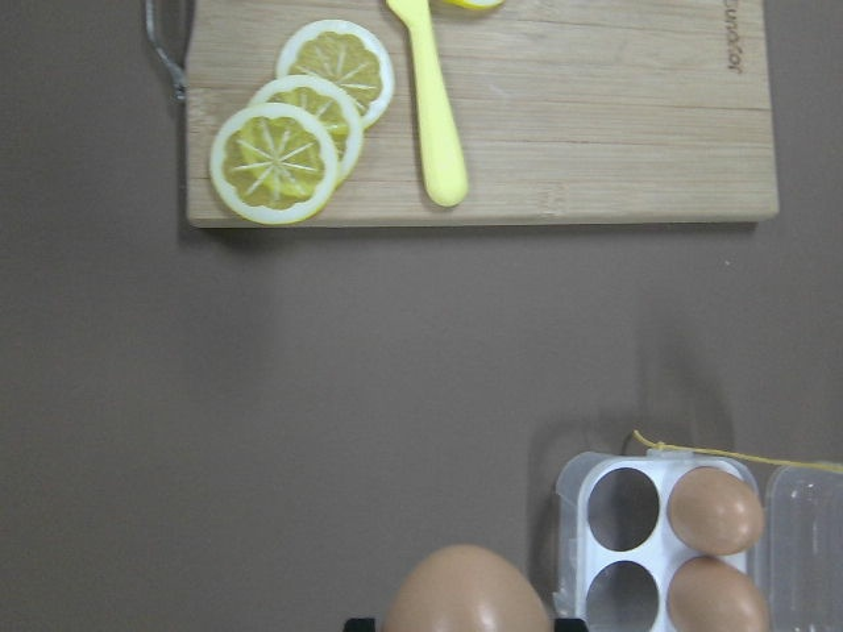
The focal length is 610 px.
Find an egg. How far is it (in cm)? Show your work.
Pixel: (715, 512)
Endpoints: (698, 549), (734, 476)
Size in pixels = √((734 − 698)² + (549 − 476)²) = 81 px
True size ≈ 4.1 cm
Distance = focal length × true size / size in pixels = 610 × 4.1 / 81 = 30.9 cm
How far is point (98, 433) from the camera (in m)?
0.290
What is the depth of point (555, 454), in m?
0.339
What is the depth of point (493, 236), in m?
0.341
